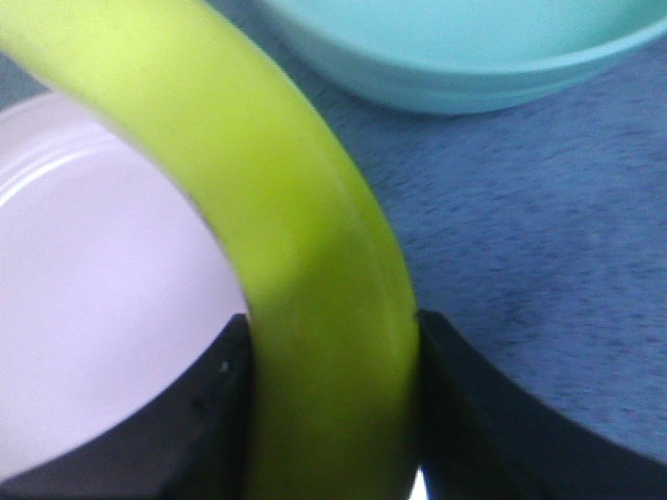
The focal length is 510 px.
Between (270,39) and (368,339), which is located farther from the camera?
(270,39)

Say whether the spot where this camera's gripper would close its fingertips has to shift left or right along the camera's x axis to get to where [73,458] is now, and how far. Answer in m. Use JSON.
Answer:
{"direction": "left", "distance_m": 0.032}

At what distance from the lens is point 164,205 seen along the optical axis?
0.229m

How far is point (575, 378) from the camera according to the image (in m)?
0.209

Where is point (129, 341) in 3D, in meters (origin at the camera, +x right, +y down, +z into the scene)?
(-0.086, 0.047, 0.218)

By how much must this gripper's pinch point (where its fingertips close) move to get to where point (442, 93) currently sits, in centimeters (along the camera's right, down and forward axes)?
(3.8, -8.0, 6.2)

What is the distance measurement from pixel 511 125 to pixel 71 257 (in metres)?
0.203

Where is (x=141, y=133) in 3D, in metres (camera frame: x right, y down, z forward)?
(-0.033, -0.016, 0.088)

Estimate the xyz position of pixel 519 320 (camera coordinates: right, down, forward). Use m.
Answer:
(0.077, 0.038, 0.215)

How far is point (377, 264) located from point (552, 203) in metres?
0.162

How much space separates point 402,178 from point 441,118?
0.034 m

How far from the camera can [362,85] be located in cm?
19.3

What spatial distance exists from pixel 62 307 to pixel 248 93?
0.582 feet

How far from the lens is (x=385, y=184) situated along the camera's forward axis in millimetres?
230

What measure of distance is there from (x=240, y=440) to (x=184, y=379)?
0.023 m

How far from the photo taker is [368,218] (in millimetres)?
91

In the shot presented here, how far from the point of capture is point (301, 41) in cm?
18.1

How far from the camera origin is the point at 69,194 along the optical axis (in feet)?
0.757

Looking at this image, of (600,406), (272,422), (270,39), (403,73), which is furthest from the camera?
(270,39)

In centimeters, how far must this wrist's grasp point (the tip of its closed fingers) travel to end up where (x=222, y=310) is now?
11.3

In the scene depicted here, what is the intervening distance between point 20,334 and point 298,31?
0.561ft

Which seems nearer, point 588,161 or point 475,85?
point 475,85

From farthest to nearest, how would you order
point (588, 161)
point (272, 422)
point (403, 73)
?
point (588, 161)
point (403, 73)
point (272, 422)

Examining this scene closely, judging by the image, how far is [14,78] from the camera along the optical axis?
0.252m

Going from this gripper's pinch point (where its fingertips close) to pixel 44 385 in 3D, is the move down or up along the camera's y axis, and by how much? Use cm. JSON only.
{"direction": "down", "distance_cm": 3.2}

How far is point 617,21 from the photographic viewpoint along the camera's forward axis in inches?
8.92

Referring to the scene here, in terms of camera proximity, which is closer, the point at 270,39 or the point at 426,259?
the point at 426,259
